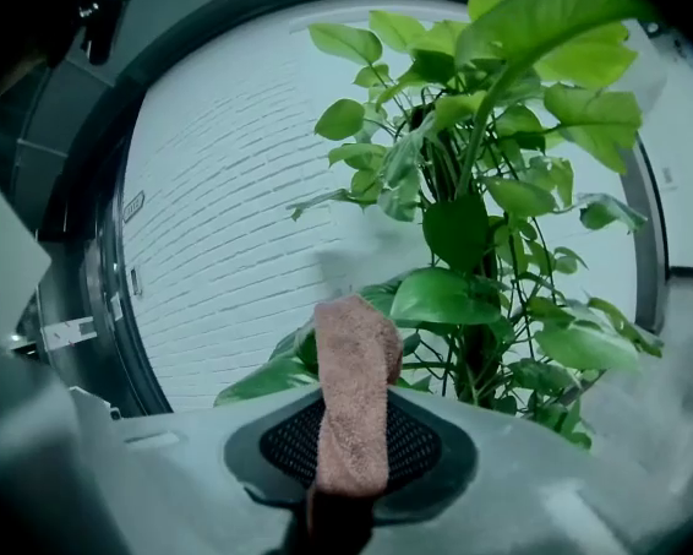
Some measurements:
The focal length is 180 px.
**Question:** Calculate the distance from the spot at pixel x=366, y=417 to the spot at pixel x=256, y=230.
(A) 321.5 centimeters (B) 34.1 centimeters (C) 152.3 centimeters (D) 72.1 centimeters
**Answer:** (D)

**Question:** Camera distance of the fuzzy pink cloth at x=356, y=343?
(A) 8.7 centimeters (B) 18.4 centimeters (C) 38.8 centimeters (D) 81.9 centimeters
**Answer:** (A)

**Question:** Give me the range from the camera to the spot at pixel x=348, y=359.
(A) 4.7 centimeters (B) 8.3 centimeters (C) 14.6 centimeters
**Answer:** (B)

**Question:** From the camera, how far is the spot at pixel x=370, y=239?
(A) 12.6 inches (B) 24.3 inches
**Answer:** (B)

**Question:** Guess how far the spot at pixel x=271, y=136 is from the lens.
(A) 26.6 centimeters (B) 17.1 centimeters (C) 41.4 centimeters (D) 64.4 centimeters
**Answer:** (D)

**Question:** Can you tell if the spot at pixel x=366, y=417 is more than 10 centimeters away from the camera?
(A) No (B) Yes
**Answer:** (A)

